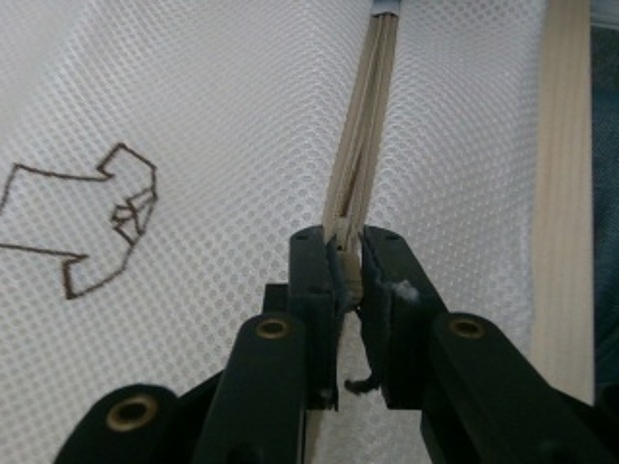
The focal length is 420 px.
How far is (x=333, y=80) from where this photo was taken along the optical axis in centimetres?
18.1

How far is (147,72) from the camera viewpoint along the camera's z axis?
7.38 inches

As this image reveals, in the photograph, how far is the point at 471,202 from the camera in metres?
0.160

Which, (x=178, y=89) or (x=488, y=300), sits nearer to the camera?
(x=488, y=300)

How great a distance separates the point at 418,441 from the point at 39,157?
0.178 m

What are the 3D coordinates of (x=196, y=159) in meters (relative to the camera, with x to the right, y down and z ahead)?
(-0.046, -0.029, 0.171)

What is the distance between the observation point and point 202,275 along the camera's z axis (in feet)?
0.507

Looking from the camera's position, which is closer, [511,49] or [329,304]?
[329,304]

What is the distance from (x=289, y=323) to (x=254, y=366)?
0.012 metres

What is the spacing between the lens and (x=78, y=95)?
0.592ft

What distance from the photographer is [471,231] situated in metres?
0.158

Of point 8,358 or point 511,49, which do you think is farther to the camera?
point 511,49

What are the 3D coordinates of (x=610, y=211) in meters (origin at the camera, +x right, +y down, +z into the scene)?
(0.150, -0.010, 0.208)

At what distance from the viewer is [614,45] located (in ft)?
3.450

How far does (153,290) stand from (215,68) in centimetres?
10.2

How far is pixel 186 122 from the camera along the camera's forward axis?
0.582ft

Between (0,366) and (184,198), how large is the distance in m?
0.085
